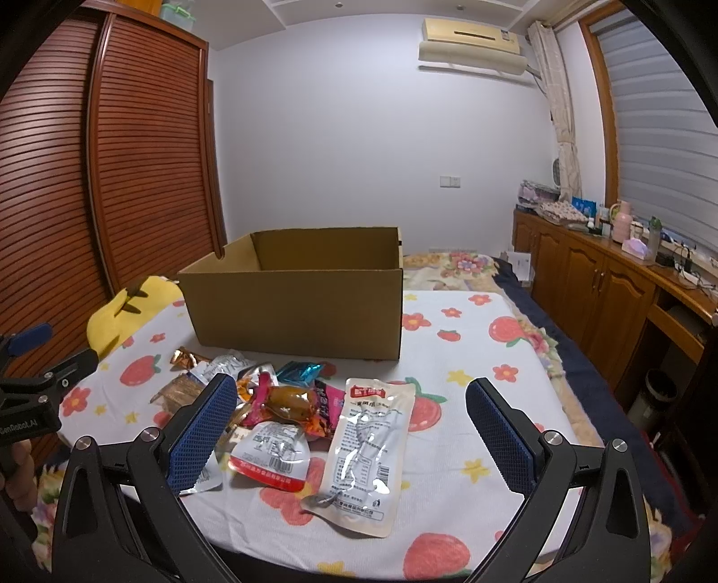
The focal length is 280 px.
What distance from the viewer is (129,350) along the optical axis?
356 mm

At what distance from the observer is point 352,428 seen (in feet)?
0.77

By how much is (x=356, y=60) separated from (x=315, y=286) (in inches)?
88.64

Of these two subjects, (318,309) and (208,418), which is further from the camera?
(318,309)

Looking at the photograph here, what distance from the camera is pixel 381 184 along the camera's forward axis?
6.661 ft

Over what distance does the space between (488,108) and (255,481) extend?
2.49 m

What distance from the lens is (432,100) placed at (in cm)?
167.3

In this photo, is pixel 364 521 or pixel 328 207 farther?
pixel 328 207

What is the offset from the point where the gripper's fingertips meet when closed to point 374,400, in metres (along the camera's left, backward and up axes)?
(-0.022, -0.137, -0.069)

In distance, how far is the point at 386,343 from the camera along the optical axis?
327 mm

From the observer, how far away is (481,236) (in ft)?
6.92

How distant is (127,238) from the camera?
71.7 cm

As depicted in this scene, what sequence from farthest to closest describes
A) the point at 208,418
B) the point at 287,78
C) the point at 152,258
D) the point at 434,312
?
the point at 287,78
the point at 152,258
the point at 434,312
the point at 208,418

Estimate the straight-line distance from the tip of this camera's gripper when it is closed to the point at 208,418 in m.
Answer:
0.07

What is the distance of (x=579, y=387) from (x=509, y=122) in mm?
2109

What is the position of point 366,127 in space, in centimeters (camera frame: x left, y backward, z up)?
(-11.1, -183.6, 131.0)

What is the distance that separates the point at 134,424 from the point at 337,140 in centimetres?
217.4

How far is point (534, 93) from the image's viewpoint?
1455mm

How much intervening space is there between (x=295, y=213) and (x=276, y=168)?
0.42 metres

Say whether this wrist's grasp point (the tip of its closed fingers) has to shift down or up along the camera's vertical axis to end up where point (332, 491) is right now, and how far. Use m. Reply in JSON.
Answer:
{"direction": "down", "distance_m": 0.110}

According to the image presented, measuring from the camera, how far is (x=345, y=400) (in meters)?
0.27

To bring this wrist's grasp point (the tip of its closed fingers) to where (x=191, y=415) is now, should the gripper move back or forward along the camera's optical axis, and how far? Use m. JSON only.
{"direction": "back", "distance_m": 0.057}

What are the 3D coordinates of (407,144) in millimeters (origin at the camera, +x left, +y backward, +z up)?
(-425, -1864, 1174)

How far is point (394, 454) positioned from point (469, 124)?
2.30m

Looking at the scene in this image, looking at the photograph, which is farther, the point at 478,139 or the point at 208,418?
the point at 478,139

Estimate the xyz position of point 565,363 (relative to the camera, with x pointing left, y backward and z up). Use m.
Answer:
(-0.635, -0.622, -0.197)

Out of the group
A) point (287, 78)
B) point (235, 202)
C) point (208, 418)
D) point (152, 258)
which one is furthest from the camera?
point (235, 202)
